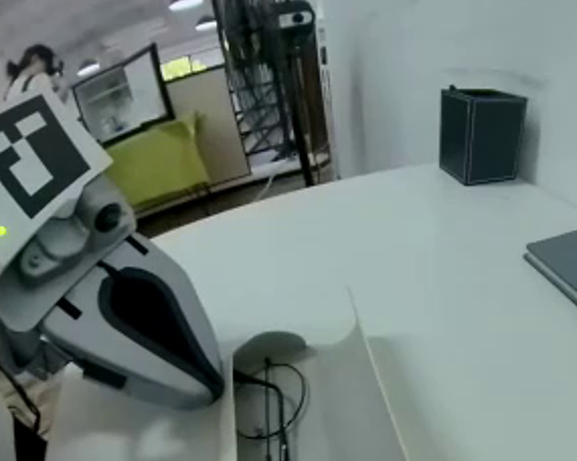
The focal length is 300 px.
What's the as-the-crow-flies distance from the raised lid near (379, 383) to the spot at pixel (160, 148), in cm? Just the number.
273.0
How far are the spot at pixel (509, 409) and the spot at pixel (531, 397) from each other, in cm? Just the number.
1.8
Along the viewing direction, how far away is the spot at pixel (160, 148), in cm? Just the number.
258.4
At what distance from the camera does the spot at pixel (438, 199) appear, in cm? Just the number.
37.0
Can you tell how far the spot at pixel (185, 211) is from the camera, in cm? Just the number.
287.5
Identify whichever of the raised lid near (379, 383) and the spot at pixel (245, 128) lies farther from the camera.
spot at pixel (245, 128)
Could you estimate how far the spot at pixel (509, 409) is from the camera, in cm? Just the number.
12.7
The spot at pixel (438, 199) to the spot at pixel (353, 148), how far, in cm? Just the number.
114.8
